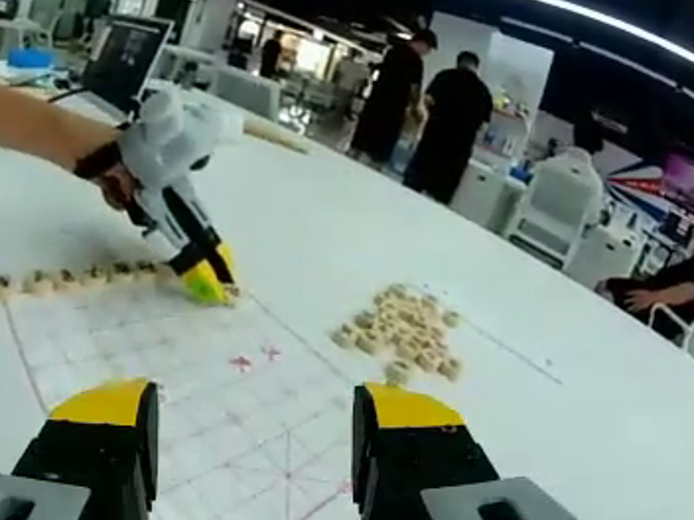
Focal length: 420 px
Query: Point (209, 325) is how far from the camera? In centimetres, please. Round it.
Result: 37
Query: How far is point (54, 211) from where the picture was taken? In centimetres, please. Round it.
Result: 41
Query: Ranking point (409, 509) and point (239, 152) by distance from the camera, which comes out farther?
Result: point (239, 152)
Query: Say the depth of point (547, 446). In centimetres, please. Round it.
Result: 38
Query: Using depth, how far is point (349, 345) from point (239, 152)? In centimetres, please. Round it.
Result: 68
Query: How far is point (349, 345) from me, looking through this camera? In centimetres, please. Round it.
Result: 43
